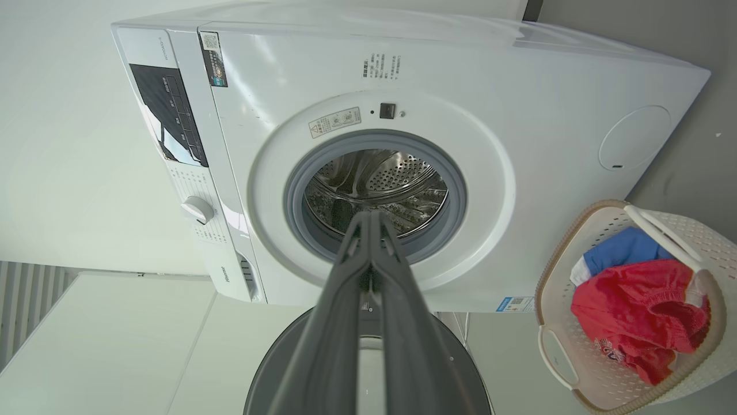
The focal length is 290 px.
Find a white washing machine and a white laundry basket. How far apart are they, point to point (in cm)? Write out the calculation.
White washing machine: at (469, 123), depth: about 42.6 cm
White laundry basket: at (607, 387), depth: about 43.9 cm
Gap in the image plane: about 48.0 cm
Depth gap = 43.9 - 42.6 = 1.3 cm
Straight-line distance = sqrt(gap in the image plane^2 + depth gap^2) = sqrt(48.0^2 + 1.3^2) = 48.0 cm
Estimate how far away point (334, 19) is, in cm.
40.7
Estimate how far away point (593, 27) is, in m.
0.622
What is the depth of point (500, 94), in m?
0.383
